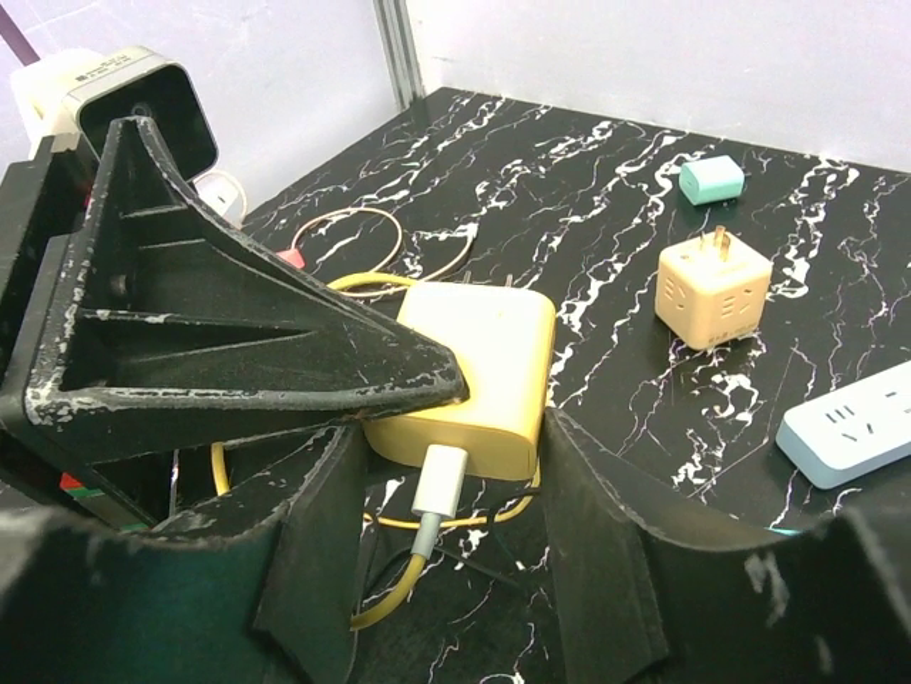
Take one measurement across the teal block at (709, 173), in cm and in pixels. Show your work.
Physical size ≈ 4.4 cm
Opposite edges: (707, 158), (715, 202)
Size in the image = √((715 - 707)² + (202 - 158)²) = 45 px
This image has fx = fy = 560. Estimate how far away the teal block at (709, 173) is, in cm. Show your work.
Depth = focal length × physical size / size in the image = 560 × 4.4 / 45 = 54.8 cm
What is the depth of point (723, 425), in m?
0.36
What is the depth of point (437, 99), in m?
0.77
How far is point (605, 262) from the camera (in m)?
0.48
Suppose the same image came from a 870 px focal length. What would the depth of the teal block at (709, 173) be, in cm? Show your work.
Depth = focal length × physical size / size in the image = 870 × 4.4 / 45 = 85.1 cm
